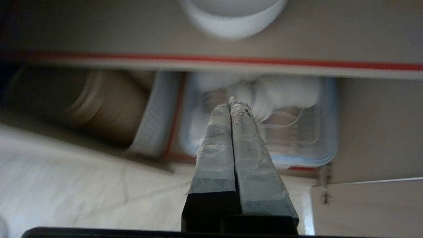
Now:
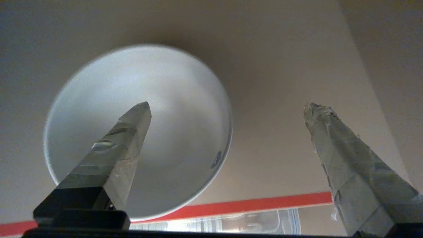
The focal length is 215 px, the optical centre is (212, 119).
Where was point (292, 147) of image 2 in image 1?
[338, 33]
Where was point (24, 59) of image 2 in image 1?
out of view
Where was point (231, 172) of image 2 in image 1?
[287, 44]
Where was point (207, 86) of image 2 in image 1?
out of view
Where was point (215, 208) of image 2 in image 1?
[272, 62]
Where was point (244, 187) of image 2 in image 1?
[295, 54]
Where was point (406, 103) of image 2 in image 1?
out of view
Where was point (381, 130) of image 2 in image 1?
out of view
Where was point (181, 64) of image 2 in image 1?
out of view
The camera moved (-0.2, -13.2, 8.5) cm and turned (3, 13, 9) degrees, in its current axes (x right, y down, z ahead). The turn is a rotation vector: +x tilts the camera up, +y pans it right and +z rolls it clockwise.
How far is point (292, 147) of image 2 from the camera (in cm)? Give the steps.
Same point in image 1: (338, 33)
Lens distortion: small
With the camera's turn undone = (338, 33) rotated by (-3, -13, -9) degrees = (266, 40)
Shift in y = 40 − 147 = -107 px
Pixels from centre = 40 − 119 = -79 px
Depth = (focal length × move down − pixels from centre × move ahead) ÷ shift = (215 × (-13.2) − (-79) × 8.5) ÷ (-107) = (-2838 − (-671.5)) ÷ (-107) = -2166.5 ÷ (-107) = 20.2 cm
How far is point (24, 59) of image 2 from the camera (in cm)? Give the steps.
Same point in image 1: out of view, so can't triangulate
Depth ≈ 22.0 cm
